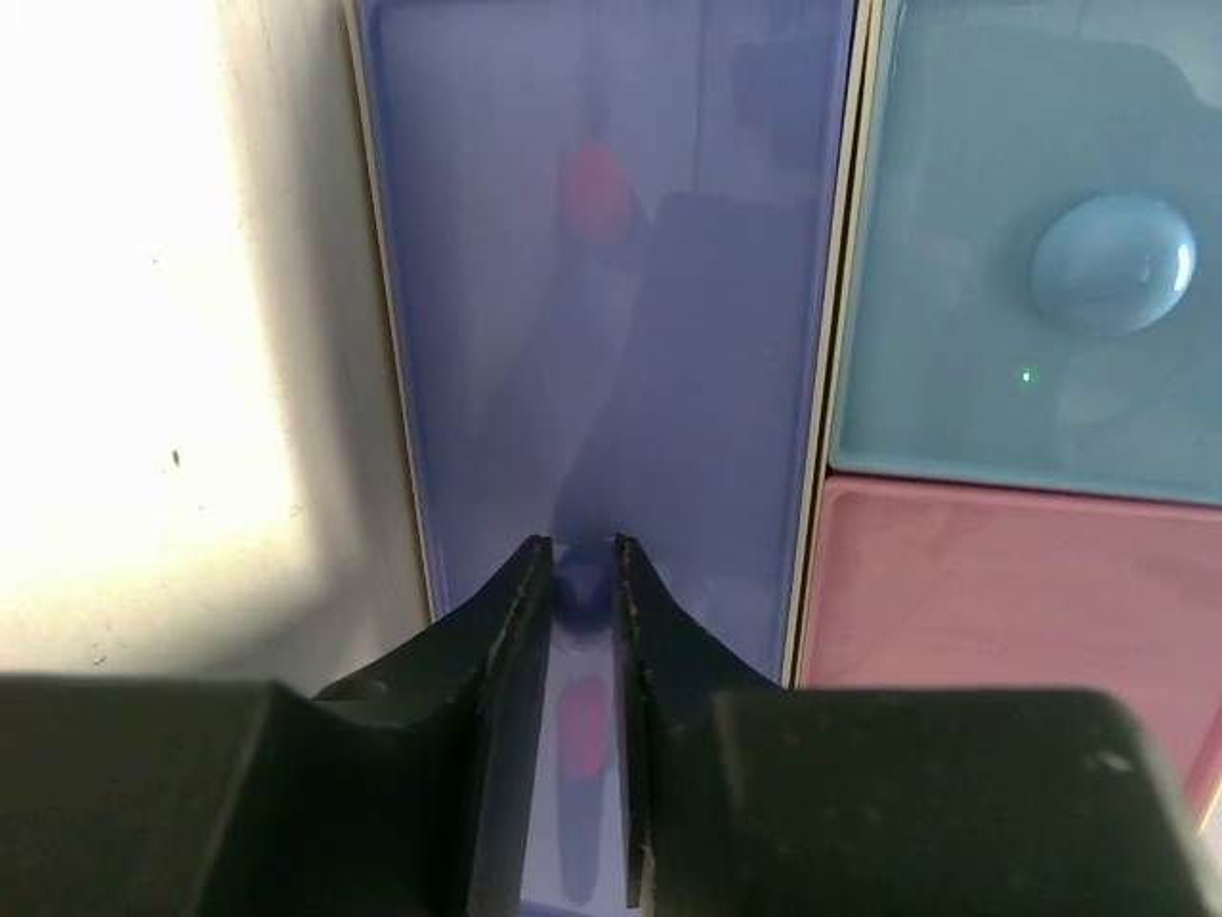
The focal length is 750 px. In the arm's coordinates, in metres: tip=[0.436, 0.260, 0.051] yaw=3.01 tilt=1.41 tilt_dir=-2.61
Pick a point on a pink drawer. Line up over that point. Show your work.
Pink drawer: pixel (944, 583)
Going straight down, the gripper lands at: (579, 553)
Gap right in the image ≈ 0.007 m
Gap up in the image ≈ -0.003 m
Image right, in the arm's axes = (cos(yaw), sin(yaw)) = (cos(3.01), sin(3.01)) = (-0.991, 0.131)
Image up, in the arm's axes = (-sin(yaw), cos(yaw)) = (-0.131, -0.991)
Move = gap right * image right + gap up * image up = 0.007 * (-0.991, 0.131) + (-0.003) * (-0.131, -0.991) = (-0.007, 0.004) m
Goal = tip + move = (0.436, 0.260) + (-0.007, 0.004) = (0.429, 0.264) m
Distance to move = sqrt((-0.007)^2 + 0.004^2) = 0.008 m
Lined up before the move (within 0.02 m)? 0.008 < 0.02, so yes
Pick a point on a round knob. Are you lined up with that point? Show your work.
Round knob: pixel (1114, 266)
Going straight down, the gripper lands at: (579, 553)
Gap right in the image ≈ -0.011 m (measured in the arm's xy plane; from this camera angle, the point appears right of the landing spot)
Gap up in the image ≈ 0.055 m
Image right, in the arm's axes = (cos(yaw), sin(yaw)) = (cos(3.01), sin(3.01)) = (-0.991, 0.131)
Image up, in the arm's axes = (-sin(yaw), cos(yaw)) = (-0.131, -0.991)
Move = gap right * image right + gap up * image up = -0.011 * (-0.991, 0.131) + 0.055 * (-0.131, -0.991) = (0.004, -0.056) m
Goal = tip + move = (0.436, 0.260) + (0.004, -0.056) = (0.440, 0.204) m
Distance to move = sqrt(0.004^2 + (-0.056)^2) = 0.056 m
Lined up (within 0.02 m)? 0.056 >= 0.02, so no
